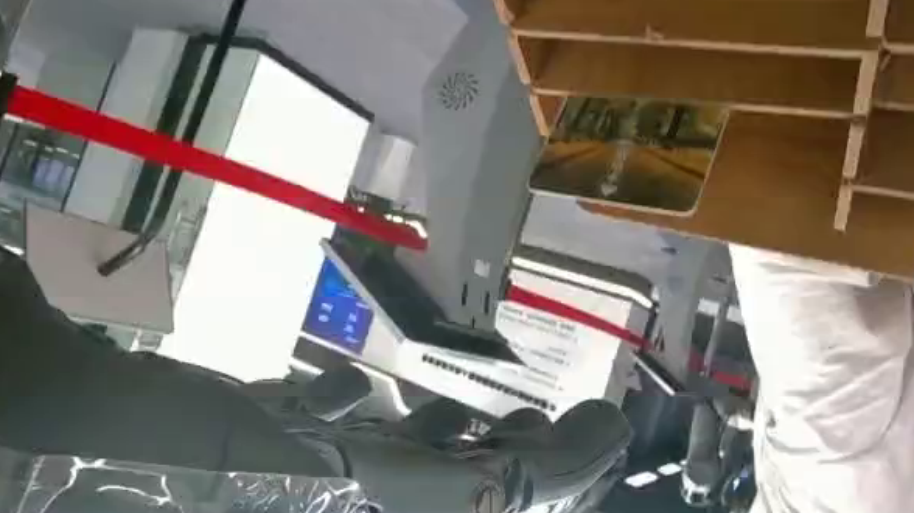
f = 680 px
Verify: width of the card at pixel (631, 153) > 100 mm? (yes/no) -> no
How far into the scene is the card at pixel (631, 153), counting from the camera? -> It's 18.1 cm away.
